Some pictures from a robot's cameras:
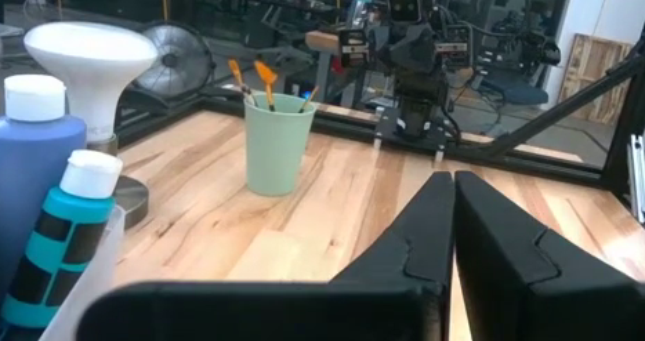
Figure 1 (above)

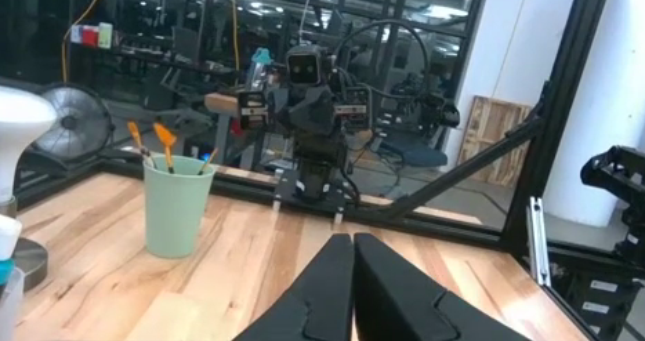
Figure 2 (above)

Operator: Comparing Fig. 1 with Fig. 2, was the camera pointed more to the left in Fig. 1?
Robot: yes
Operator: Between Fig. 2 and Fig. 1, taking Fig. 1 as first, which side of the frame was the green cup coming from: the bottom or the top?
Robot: the top
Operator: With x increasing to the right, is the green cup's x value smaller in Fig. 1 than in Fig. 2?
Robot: no
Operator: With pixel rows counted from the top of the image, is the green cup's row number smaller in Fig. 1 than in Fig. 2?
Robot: yes
